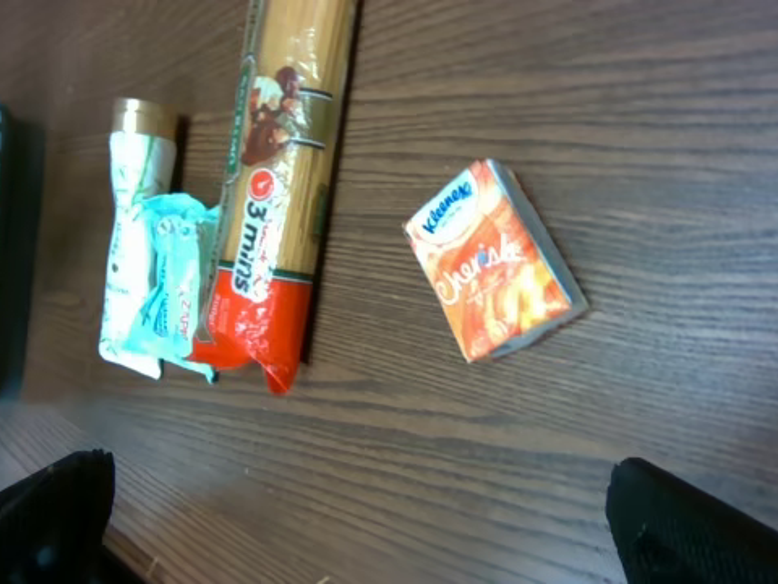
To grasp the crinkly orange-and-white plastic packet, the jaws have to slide right.
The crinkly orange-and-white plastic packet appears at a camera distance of 21.5 centimeters.
